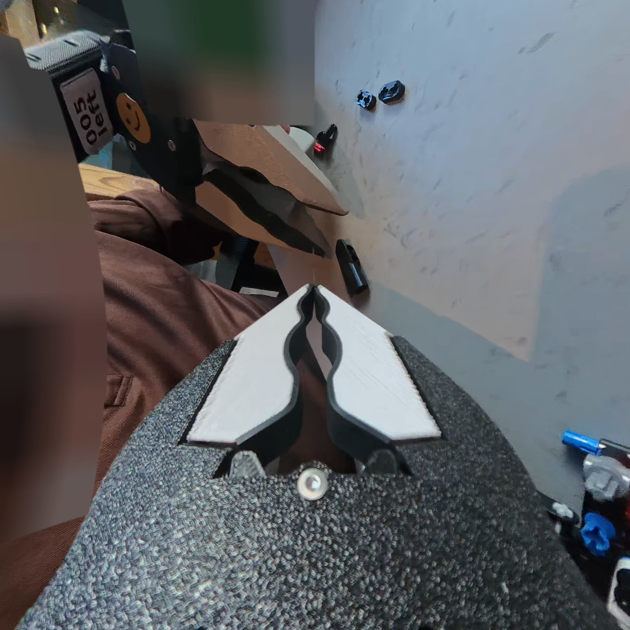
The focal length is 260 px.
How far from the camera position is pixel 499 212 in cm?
10.6

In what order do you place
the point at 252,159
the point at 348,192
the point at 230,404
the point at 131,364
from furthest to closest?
the point at 131,364
the point at 348,192
the point at 252,159
the point at 230,404

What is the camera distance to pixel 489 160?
10.8 cm

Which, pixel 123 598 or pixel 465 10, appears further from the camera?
pixel 465 10

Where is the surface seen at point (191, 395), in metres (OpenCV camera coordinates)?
(-0.035, 0.023, 0.074)

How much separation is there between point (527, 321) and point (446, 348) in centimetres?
3.4

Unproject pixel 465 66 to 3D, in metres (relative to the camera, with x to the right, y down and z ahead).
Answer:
(0.065, -0.108, 0.115)

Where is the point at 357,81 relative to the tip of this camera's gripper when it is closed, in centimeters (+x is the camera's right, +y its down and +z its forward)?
(2.7, -13.4, 1.5)

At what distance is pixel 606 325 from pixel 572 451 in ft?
0.145

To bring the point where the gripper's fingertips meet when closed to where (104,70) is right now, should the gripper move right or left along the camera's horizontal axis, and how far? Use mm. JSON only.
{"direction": "left", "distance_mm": 119}

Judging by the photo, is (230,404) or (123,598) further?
(230,404)

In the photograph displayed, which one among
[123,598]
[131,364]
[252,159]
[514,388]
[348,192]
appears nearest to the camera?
[123,598]

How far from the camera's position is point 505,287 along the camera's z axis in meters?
0.105

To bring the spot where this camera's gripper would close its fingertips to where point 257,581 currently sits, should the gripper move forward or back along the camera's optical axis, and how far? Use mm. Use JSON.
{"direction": "back", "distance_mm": 113}

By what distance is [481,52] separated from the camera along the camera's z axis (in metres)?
0.110

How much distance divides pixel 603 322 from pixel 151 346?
0.288 m

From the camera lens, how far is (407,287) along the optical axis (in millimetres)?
141

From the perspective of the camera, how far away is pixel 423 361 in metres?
0.087

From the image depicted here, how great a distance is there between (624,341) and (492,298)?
0.126 feet

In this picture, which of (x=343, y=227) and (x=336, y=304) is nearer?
(x=336, y=304)

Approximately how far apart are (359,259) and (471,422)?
120mm

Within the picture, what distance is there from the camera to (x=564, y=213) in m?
0.090

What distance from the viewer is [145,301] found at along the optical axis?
26.2cm

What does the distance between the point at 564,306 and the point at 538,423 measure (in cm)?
4.3

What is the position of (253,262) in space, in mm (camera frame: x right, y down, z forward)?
(-104, -89, 448)

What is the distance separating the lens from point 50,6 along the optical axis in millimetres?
3900

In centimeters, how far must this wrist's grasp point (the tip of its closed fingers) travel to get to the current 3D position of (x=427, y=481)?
11.1
